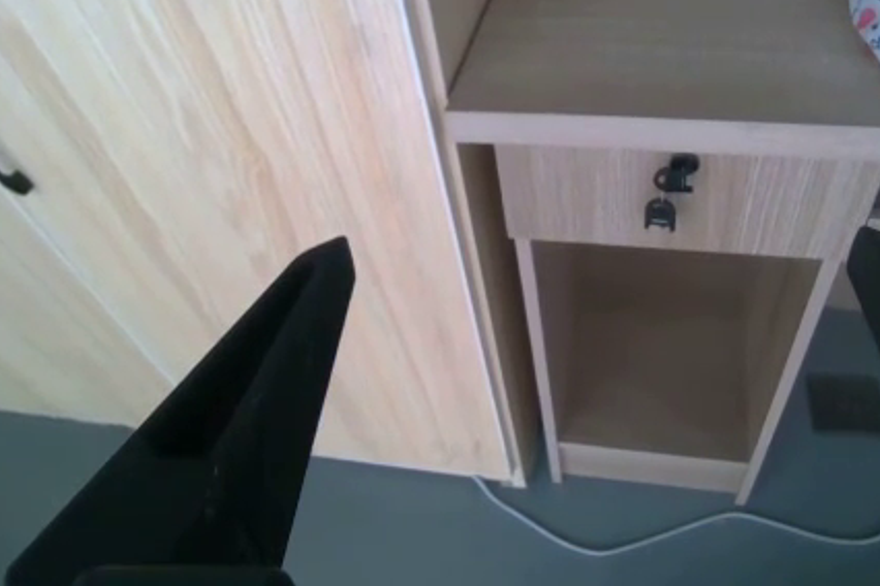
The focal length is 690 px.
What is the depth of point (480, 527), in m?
0.97
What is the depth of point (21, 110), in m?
0.54
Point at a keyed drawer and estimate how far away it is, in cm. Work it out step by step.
Pixel: (779, 207)
Opposite edges: (502, 192), (867, 211)
Apparent span = sqrt((867 - 502)^2 + (211 - 192)^2) = 365 px
Real span: about 28.0 cm
Distance = focal length * real span / apparent span = 690 * 28.0 / 365 = 52.9 cm
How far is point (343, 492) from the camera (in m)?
1.00
